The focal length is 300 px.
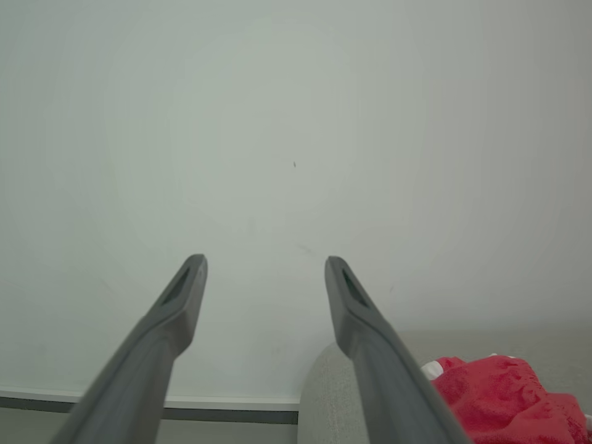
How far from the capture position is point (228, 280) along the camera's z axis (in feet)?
1.926

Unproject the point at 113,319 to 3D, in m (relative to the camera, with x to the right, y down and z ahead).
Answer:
(-0.397, 0.211, 0.611)

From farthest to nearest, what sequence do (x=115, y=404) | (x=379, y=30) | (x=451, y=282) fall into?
(x=451, y=282), (x=379, y=30), (x=115, y=404)

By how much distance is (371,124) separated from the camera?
51.7cm

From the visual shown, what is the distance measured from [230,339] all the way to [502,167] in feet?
1.957

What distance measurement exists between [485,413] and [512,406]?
0.022m

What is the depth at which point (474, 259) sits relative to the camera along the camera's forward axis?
1.872ft

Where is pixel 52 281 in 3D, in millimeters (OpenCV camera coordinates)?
(-519, 125, 588)

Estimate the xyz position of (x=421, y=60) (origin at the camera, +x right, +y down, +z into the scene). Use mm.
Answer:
(190, -246, 493)

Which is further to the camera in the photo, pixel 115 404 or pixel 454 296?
pixel 454 296

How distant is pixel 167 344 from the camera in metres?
0.077

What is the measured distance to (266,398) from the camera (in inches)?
26.11

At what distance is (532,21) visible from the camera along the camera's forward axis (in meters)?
0.475

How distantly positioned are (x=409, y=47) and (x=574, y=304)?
55.9cm

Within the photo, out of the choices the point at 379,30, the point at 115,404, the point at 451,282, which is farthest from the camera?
the point at 451,282

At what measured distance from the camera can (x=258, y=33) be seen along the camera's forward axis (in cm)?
48.4

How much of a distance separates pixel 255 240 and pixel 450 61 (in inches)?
16.70

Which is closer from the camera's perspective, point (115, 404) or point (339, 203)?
point (115, 404)

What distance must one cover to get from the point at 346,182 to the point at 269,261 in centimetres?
20.3

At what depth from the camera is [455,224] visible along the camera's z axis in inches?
21.89

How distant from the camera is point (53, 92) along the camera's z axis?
0.502 meters

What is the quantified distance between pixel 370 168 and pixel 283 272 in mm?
245
